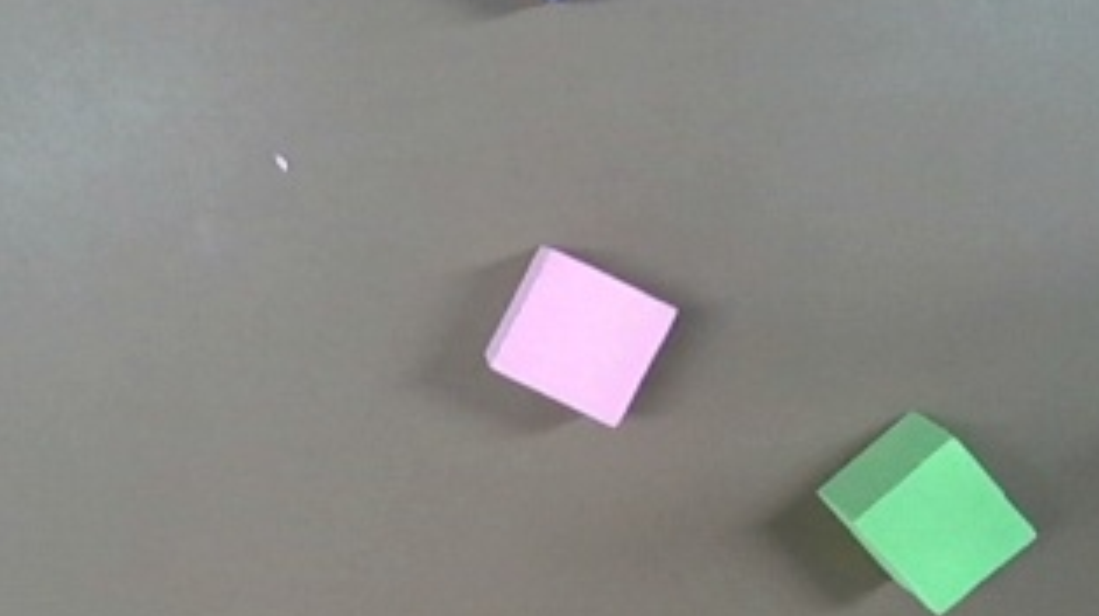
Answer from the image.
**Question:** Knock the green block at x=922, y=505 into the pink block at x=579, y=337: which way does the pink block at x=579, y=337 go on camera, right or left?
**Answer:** Left.

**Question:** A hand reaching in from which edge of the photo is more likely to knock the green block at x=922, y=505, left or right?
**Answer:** Right.

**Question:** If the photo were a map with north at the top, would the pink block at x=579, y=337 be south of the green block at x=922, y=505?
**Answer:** No.

